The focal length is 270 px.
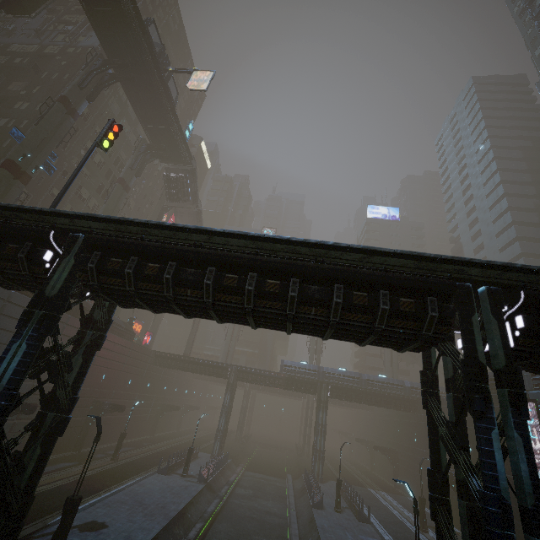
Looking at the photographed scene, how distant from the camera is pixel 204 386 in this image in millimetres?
70125

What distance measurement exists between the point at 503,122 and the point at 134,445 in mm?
85606

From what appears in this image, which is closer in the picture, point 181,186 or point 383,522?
point 383,522

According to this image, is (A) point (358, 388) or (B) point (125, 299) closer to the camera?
(B) point (125, 299)

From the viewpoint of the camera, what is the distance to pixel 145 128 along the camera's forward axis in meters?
37.0

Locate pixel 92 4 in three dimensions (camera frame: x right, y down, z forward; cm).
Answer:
(-1681, -2511, 2555)

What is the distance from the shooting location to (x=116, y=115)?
4288 centimetres

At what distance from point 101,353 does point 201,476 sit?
1672 cm

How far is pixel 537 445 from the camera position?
63.9 ft

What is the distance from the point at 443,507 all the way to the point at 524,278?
7.18 m

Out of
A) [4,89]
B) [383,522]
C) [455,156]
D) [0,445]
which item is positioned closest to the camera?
[0,445]

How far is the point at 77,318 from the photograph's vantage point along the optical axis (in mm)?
26312

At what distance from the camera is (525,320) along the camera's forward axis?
758cm

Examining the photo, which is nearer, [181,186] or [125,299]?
[125,299]

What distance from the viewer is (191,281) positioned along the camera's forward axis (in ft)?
28.7

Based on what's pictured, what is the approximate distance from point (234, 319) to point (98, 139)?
48.9 ft

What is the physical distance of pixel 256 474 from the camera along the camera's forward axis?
37406 millimetres

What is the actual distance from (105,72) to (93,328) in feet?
112

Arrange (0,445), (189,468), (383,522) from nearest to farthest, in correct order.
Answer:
(0,445) < (383,522) < (189,468)

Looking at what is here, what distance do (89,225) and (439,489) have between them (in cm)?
1416

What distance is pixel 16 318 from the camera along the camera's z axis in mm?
20531

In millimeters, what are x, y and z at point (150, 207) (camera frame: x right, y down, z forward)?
(-23270, -12252, 52625)

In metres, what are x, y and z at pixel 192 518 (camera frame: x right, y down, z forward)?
(-5.78, 18.61, 20.22)
